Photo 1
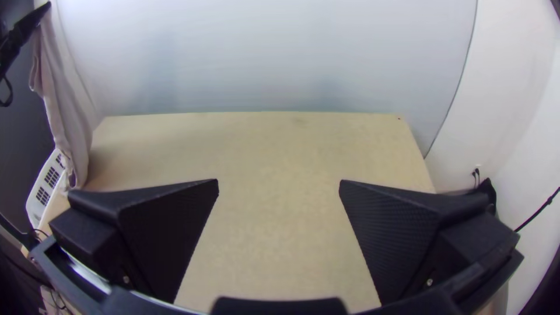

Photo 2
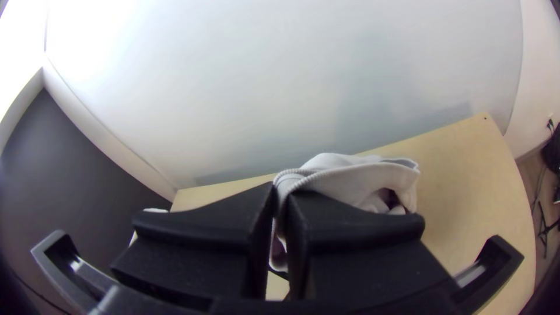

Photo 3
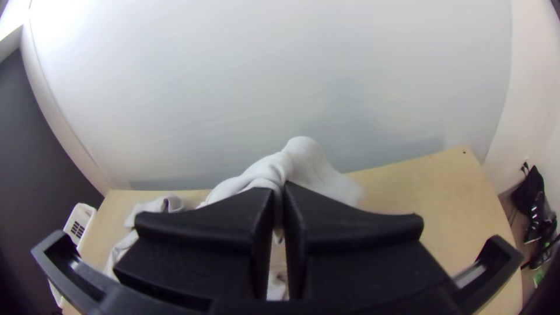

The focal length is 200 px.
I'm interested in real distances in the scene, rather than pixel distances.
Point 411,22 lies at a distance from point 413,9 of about 0.028 meters.
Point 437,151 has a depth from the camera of 0.453 meters.
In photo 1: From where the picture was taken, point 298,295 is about 0.233 meters away.
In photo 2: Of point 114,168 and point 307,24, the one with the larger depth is point 114,168.
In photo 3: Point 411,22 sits 0.284 meters from the camera.
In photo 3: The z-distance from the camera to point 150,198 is 0.487 meters.
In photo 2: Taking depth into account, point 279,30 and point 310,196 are 0.413 meters apart.
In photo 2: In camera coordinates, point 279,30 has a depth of 0.400 meters.
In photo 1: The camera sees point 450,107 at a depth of 0.589 meters.
